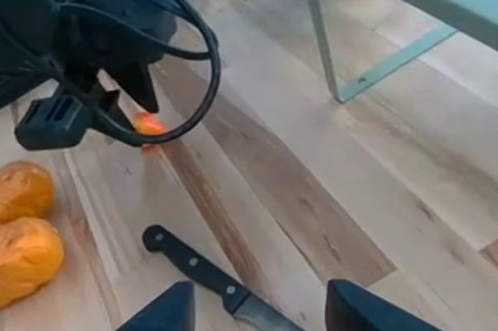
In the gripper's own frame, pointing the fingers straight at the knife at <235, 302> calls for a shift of 0.1 in to the left and 4.5 in down.
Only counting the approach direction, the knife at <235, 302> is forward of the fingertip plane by 7.5 in.
